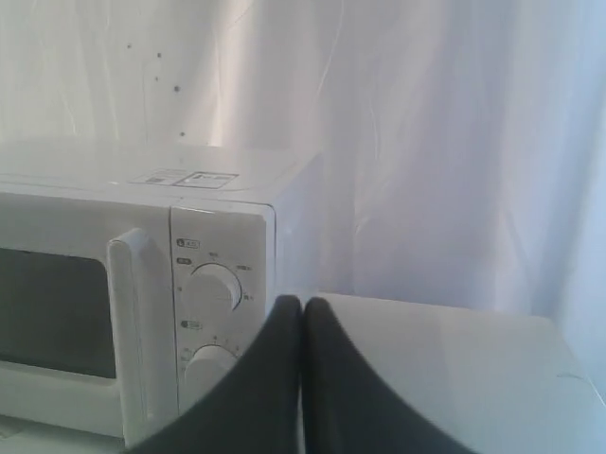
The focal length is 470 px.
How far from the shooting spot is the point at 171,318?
1.311 feet

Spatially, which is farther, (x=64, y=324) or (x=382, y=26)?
(x=382, y=26)

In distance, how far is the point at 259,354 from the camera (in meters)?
0.086

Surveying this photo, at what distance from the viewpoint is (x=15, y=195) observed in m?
0.408

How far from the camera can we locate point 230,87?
726 mm

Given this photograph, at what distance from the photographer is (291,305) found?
0.110 metres

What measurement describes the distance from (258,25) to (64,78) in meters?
0.356

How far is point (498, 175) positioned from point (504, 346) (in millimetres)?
246

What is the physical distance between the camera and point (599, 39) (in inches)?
22.94

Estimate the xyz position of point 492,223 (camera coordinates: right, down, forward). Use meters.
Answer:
(0.288, 0.026, 0.705)

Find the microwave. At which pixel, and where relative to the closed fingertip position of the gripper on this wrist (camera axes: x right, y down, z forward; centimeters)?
(143,285), offset (-12.9, 3.3, 26.3)

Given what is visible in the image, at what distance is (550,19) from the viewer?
0.592 m

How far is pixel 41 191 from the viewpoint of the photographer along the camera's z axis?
41.4 cm

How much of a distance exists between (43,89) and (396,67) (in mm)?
600

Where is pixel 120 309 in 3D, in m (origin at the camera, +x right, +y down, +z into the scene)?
(-0.146, 0.084, 0.380)

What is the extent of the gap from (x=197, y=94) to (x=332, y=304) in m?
0.413

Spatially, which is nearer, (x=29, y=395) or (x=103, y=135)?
(x=29, y=395)
